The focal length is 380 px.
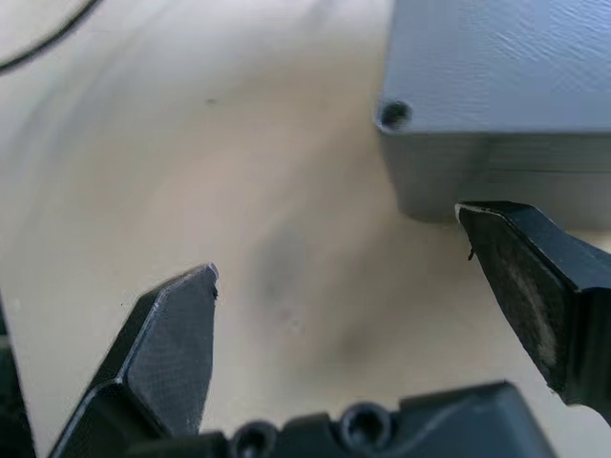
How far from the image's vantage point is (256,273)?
0.454 feet

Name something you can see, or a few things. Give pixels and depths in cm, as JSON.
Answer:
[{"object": "box", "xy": [495, 94], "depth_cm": 7.9}]

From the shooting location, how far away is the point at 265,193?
150 millimetres

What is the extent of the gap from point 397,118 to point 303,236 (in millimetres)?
65

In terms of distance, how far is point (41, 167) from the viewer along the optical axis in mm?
205

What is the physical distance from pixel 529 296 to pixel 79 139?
0.222 m

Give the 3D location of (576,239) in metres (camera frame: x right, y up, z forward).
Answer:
(0.051, -0.003, 0.069)

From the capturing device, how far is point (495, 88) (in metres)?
0.079

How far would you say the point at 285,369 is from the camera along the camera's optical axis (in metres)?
0.120

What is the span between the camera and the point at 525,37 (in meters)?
0.082

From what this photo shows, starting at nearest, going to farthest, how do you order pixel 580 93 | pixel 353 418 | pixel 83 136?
pixel 353 418
pixel 580 93
pixel 83 136

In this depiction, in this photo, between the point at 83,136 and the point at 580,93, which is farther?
the point at 83,136

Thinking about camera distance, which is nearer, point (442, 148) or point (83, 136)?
point (442, 148)

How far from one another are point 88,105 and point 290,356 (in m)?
0.185

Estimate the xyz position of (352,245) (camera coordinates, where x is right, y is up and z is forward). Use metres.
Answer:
(0.016, -0.007, 0.132)

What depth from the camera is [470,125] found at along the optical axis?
0.078 meters

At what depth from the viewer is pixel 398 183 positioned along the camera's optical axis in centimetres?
10.5

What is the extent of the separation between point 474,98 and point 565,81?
1.8 cm
